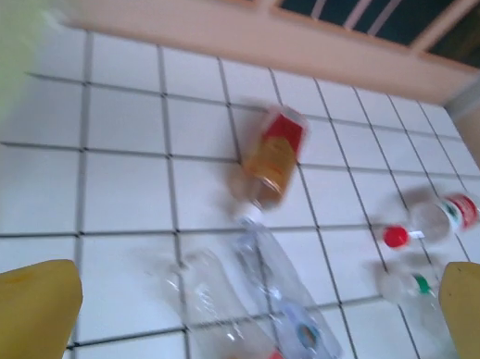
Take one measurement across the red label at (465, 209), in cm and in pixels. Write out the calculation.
True size ≈ 5.3 cm
Opposite edges: (457, 194), (473, 224)
Size in the image = √((473 - 457)² + (224 - 194)²) = 34 px
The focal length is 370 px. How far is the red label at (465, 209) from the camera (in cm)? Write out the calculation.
Depth = focal length · true size / size in the image = 370 · 5.3 / 34 = 57.7 cm
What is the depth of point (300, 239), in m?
0.482
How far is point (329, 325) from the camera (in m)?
0.432
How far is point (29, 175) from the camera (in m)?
0.372
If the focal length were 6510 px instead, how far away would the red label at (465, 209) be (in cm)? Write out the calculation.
Depth = focal length · true size / size in the image = 6510 · 5.3 / 34 = 1014.8 cm
